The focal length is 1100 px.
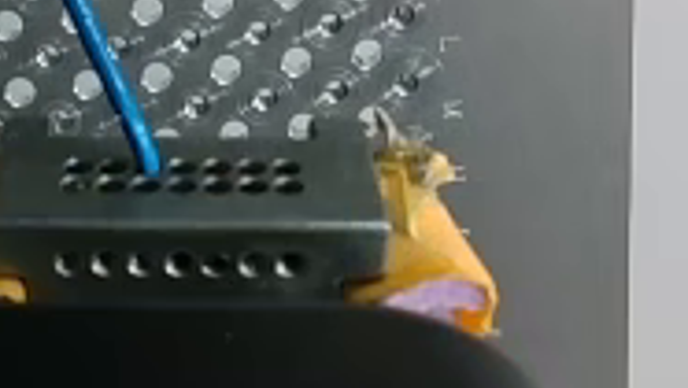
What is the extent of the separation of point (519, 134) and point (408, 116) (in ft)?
0.106

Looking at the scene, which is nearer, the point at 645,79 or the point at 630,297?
the point at 645,79

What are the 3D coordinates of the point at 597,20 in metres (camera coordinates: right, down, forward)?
(0.069, -0.048, 0.316)

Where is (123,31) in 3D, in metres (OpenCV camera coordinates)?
(-0.061, -0.046, 0.304)

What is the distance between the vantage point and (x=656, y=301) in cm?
36.5

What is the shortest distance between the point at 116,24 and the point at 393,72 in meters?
0.080

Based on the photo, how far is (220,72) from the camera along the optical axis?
31.2 centimetres

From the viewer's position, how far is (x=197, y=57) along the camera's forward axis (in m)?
0.309

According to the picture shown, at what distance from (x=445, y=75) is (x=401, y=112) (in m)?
0.016

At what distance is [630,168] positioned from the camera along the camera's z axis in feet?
1.106

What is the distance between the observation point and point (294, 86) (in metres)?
0.316

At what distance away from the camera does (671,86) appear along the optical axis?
1.098 ft

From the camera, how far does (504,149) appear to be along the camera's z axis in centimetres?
33.1

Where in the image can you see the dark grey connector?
[175,219]

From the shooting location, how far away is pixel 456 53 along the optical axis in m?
0.317

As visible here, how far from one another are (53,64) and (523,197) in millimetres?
143
